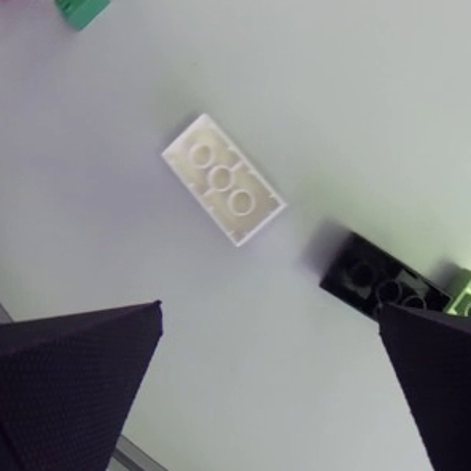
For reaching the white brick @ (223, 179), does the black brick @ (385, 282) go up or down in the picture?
up
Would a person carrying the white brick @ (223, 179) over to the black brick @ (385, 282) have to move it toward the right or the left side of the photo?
right
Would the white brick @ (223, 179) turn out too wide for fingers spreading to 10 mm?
yes
